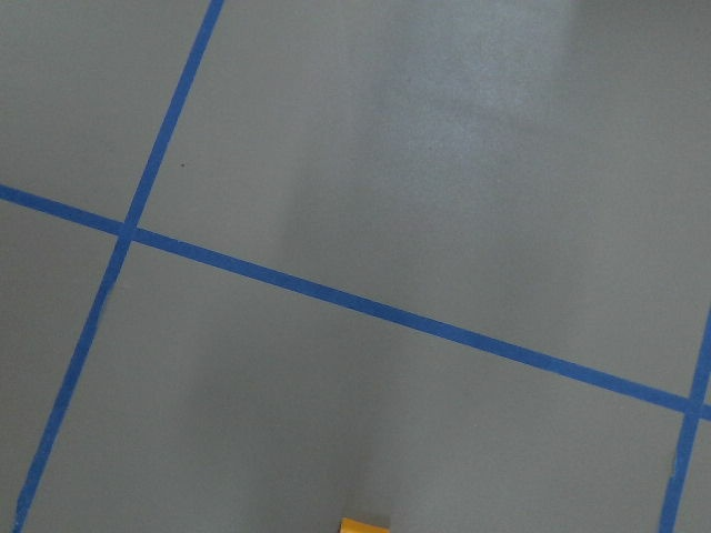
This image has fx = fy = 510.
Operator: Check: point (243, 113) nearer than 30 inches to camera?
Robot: Yes.
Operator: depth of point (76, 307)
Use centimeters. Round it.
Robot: About 36 centimeters.
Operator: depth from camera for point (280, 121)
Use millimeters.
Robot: About 370 millimeters.
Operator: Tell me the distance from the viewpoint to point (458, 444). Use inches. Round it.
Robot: About 13 inches.
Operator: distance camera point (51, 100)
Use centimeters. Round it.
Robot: About 38 centimeters.
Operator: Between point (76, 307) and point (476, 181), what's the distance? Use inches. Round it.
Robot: About 11 inches.
